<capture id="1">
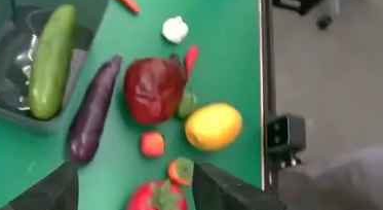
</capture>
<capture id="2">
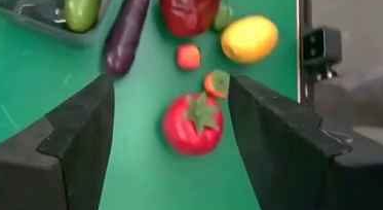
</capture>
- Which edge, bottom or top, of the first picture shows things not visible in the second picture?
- Top
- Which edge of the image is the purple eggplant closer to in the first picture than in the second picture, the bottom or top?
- Bottom
